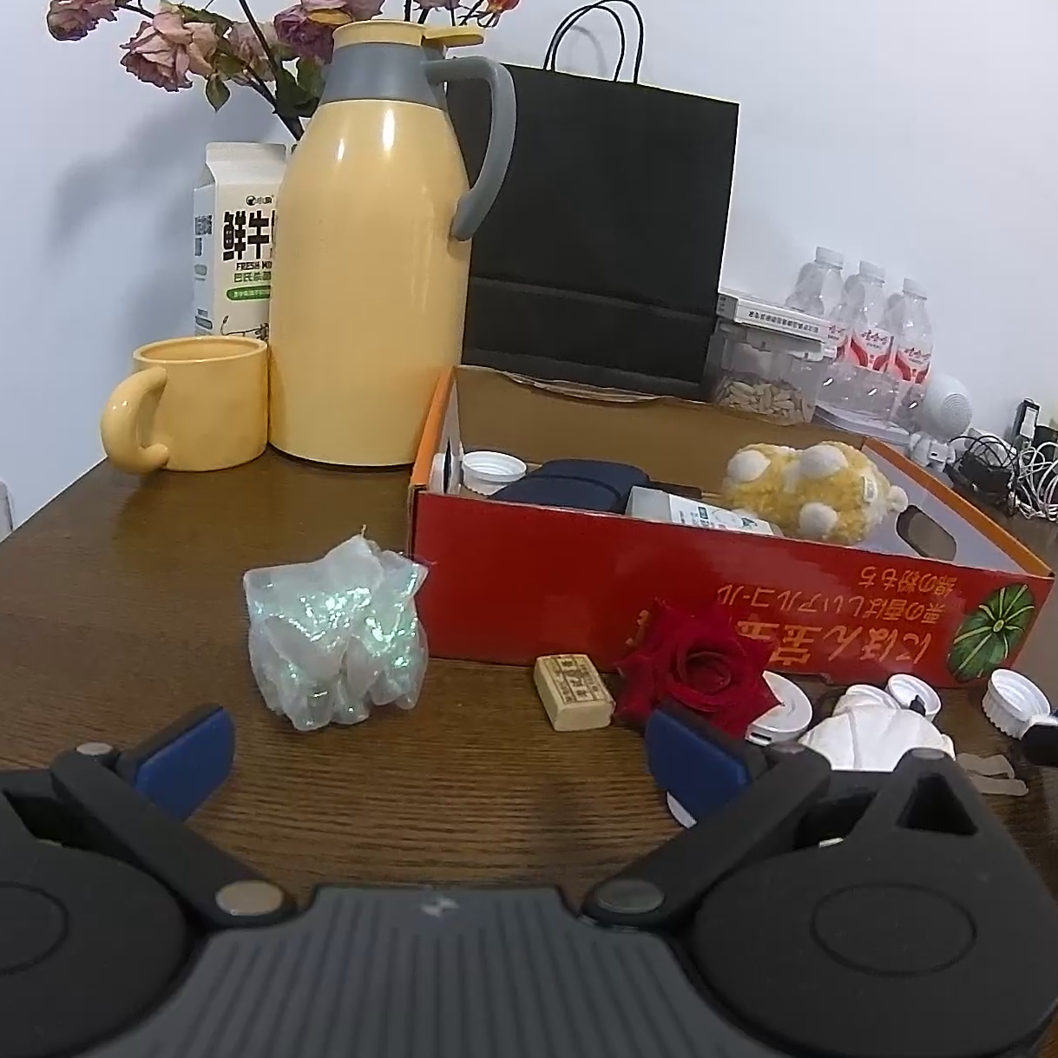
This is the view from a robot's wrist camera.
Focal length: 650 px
(1) I need the width of the glittery wad.
Solution: ~2.1 inches.
(2) depth check: the mug vs the black bag, which is farther
Solution: The black bag.
(3) Measure how far the box seen at (x=239, y=174) and the black bag seen at (x=601, y=238) are from each other.
Solution: ~11.9 inches.
